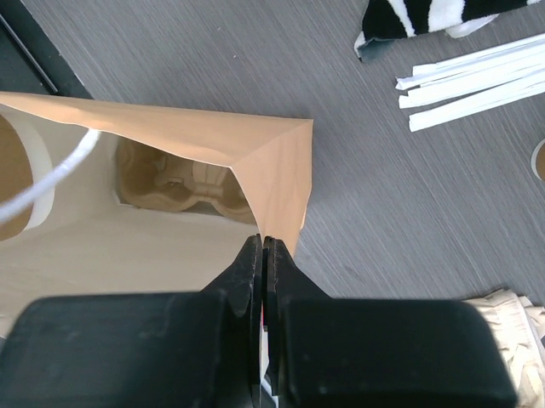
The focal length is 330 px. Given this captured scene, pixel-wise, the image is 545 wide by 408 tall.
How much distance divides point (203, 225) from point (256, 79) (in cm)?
18.2

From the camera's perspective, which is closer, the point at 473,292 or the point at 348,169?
the point at 348,169

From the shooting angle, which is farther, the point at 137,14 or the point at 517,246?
the point at 517,246

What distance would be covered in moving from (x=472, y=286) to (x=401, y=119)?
0.798ft

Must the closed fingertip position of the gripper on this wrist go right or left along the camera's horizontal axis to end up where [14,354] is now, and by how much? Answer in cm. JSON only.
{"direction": "left", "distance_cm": 2.2}

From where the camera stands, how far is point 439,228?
42.3 cm

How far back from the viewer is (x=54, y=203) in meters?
0.29

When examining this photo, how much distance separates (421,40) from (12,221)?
0.44 meters

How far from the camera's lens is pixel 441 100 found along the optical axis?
385 millimetres

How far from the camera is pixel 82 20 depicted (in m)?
0.39

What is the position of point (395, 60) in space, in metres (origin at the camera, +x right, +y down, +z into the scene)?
(0.139, -0.164, 0.379)

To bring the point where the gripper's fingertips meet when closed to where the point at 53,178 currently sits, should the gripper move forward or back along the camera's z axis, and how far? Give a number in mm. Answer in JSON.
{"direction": "forward", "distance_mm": 136}

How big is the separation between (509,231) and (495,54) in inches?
8.46

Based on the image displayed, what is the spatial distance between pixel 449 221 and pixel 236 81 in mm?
316

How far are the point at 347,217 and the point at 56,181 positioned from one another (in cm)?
31.7

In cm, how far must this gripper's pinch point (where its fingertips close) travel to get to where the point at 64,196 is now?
24.1

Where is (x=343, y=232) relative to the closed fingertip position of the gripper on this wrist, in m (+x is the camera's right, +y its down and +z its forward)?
(0.093, 0.019, 0.281)

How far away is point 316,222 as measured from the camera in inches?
16.88

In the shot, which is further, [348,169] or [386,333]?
[348,169]

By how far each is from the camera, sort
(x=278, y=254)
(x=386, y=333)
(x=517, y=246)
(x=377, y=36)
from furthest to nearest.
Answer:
(x=517, y=246)
(x=377, y=36)
(x=278, y=254)
(x=386, y=333)

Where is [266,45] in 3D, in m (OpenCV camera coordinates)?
(-0.009, -0.183, 0.382)

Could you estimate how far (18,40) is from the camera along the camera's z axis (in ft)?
1.31

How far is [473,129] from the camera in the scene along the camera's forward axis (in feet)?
1.29

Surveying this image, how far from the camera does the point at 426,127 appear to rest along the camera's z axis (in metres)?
0.39

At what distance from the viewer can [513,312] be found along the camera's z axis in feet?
1.36

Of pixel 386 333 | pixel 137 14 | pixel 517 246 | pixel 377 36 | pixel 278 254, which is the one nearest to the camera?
pixel 386 333

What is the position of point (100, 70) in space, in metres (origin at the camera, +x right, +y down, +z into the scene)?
(-0.209, -0.161, 0.398)
